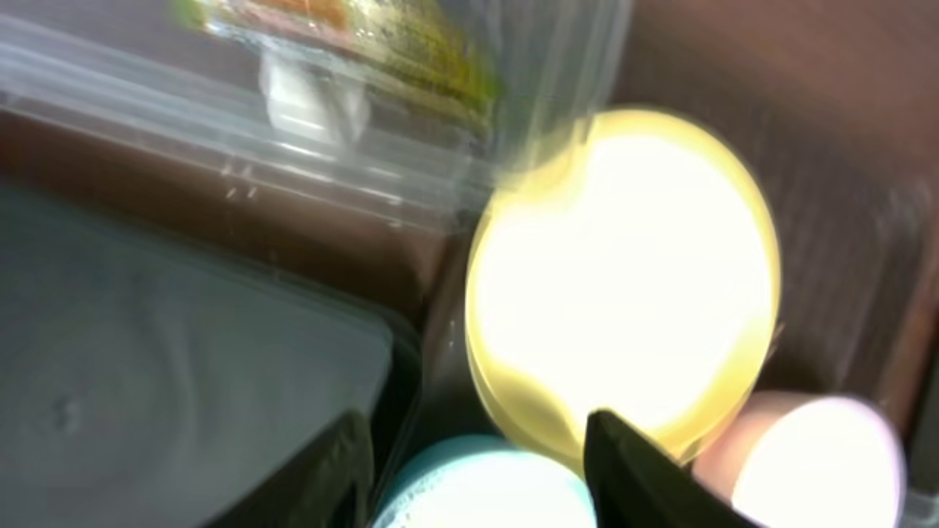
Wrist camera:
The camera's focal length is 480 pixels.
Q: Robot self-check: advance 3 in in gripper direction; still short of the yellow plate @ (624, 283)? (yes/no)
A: Yes
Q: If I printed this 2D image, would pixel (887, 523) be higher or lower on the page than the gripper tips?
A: In the 2D image, pixel (887, 523) appears lower than the gripper tips.
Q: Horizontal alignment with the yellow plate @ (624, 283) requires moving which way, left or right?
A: It's right for the yellow plate @ (624, 283).
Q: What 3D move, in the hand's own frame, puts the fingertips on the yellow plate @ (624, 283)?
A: Move the gripper 3.3 in right, 2.2 in down and 6.5 in forward.
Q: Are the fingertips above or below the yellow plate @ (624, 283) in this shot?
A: The fingertips appear below the yellow plate @ (624, 283) in the shot.
